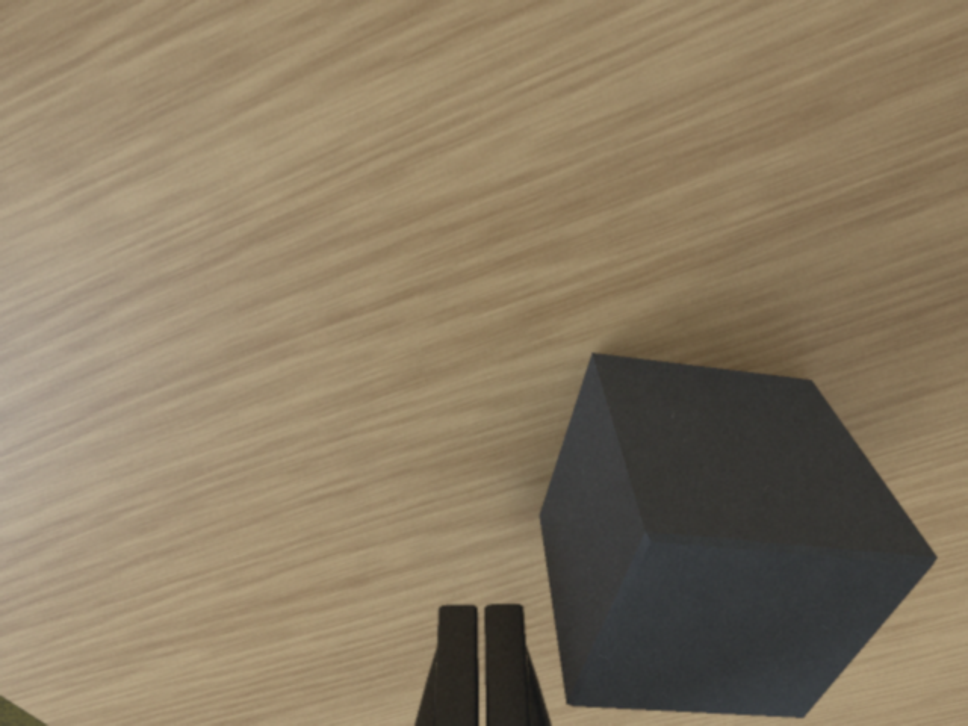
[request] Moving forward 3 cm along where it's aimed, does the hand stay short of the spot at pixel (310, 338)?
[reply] No
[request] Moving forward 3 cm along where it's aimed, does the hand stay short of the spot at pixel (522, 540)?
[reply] No
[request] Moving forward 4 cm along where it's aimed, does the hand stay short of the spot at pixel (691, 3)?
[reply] No
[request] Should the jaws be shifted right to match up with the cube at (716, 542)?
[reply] Yes
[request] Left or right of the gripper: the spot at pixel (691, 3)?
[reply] Right
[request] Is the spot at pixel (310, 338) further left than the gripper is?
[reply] Yes
